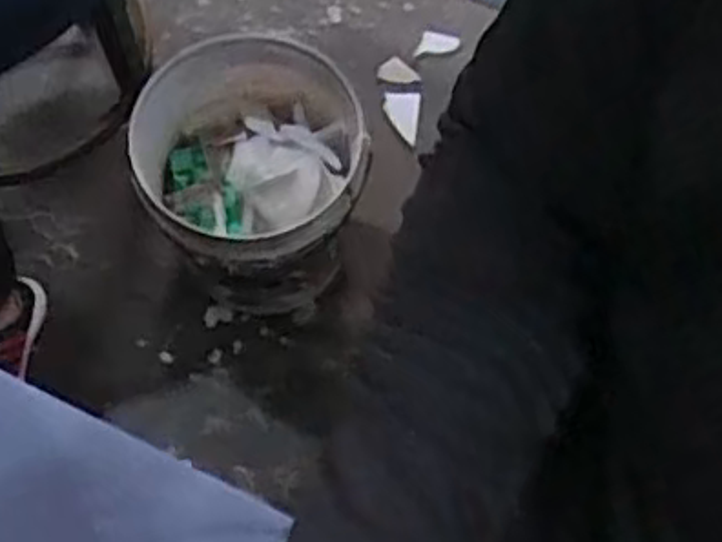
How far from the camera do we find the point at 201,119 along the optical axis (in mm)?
1432

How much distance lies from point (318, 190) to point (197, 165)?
0.172 metres

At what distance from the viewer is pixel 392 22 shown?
1729mm

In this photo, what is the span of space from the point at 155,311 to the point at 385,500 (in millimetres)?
1354

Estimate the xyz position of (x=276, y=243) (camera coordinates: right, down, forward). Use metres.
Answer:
(-0.105, -0.034, 1.307)

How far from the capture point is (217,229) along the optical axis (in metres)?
1.448

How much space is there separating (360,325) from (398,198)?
0.210m

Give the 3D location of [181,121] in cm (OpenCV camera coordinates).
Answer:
(-24.1, -20.1, 141.4)

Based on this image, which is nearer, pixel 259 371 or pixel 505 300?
pixel 505 300

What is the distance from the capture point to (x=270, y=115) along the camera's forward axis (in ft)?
4.846

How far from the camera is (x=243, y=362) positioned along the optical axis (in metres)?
1.594

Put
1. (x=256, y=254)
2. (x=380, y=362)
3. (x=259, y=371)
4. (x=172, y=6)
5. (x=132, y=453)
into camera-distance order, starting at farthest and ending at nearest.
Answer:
(x=172, y=6), (x=259, y=371), (x=256, y=254), (x=132, y=453), (x=380, y=362)

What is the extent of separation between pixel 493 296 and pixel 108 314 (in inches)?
51.88

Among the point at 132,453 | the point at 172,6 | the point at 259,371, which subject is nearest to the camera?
the point at 132,453

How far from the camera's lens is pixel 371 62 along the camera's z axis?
1.709 meters

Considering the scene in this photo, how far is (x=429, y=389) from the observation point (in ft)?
1.255

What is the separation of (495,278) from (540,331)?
0.027 meters

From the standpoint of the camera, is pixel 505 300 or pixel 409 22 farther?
pixel 409 22

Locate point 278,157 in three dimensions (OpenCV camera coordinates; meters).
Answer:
(-0.113, -0.154, 1.438)

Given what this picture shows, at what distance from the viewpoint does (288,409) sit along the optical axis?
5.125ft

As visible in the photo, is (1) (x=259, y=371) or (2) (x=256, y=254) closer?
(2) (x=256, y=254)

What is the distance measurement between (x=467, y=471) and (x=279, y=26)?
57.58 inches

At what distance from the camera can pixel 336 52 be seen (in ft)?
5.621
